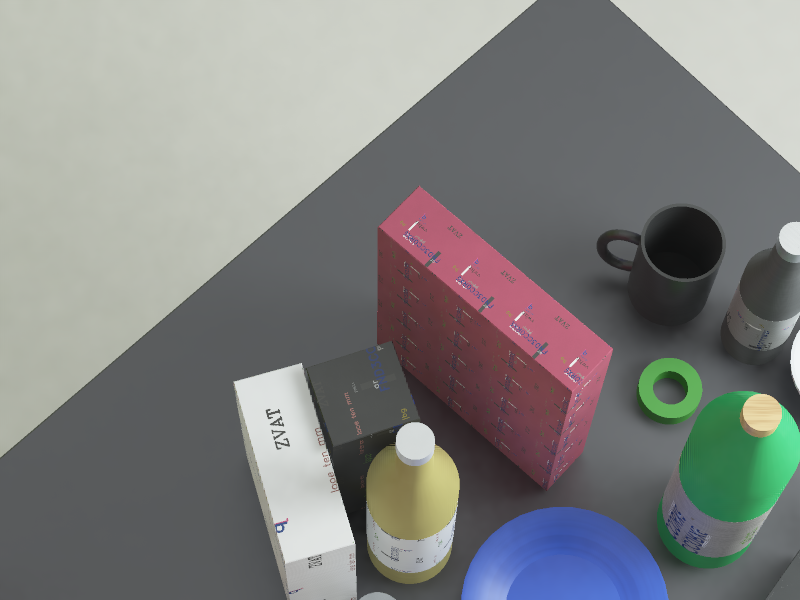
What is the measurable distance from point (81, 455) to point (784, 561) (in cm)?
63.6

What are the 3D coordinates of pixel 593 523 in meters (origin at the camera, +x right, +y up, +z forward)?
(0.171, -0.198, 1.974)

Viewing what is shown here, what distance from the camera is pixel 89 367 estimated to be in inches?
114.78

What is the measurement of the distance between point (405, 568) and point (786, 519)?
1.153 feet

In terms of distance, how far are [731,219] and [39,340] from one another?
1.149 metres

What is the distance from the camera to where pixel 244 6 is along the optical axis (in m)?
3.109

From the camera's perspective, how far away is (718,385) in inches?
80.32

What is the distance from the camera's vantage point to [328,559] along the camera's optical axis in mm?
1797

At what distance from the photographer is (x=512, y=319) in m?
1.764

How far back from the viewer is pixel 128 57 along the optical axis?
3078mm

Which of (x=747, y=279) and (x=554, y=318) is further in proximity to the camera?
(x=747, y=279)

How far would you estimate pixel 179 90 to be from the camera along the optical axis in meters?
3.061

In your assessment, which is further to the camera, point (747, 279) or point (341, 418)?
point (747, 279)

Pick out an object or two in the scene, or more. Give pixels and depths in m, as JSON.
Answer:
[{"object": "bottle", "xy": [411, 506], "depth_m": 1.777}, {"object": "mug", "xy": [676, 254], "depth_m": 2.082}]

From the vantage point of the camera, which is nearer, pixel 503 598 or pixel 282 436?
pixel 282 436

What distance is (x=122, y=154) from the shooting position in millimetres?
3026

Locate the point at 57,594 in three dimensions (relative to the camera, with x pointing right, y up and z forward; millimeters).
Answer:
(-302, -259, 1964)

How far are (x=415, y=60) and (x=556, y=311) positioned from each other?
136.2 centimetres
